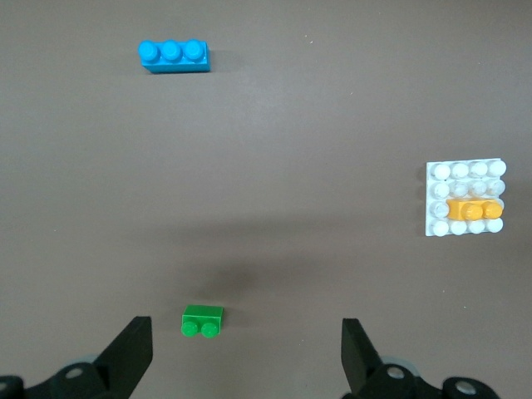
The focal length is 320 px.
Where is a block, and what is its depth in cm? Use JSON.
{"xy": [475, 209], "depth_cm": 49.7}
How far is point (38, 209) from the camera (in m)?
0.521
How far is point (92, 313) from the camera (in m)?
0.553
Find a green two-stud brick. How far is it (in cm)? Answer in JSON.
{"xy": [201, 320], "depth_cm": 52.1}
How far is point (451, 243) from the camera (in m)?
0.564
